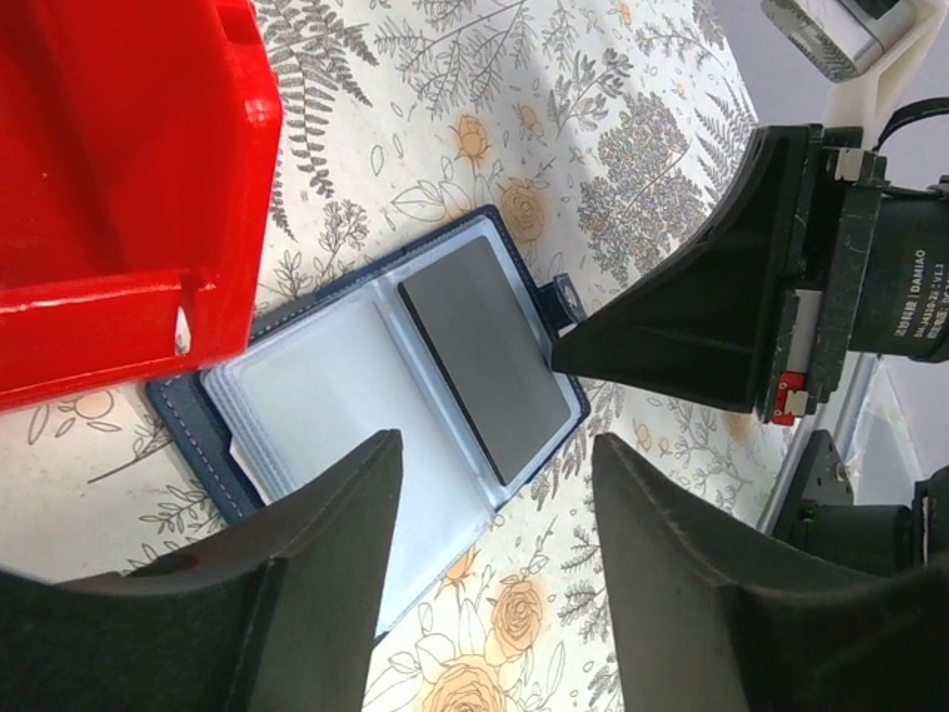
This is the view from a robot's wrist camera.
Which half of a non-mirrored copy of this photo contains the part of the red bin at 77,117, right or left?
left
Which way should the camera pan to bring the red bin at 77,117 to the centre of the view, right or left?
left
